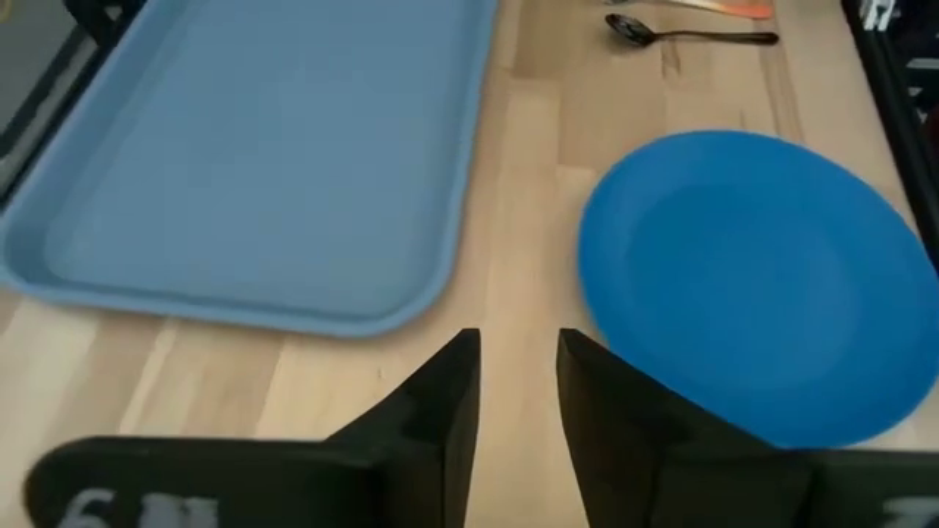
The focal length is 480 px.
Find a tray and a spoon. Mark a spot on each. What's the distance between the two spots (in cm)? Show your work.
Tray: at (239, 197), depth ~ 40.5 cm
Spoon: at (627, 27), depth ~ 47.9 cm
Offset across the image ~ 40.1 cm
Depth offset = 47.9 - 40.5 = 7.4 cm
Straight-line distance = sqrt(offset across the image**2 + depth offset**2) = sqrt(40.1**2 + 7.4**2) = 40.8 cm
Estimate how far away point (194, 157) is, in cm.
42.6
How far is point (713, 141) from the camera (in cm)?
40.0
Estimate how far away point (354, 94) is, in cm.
45.5
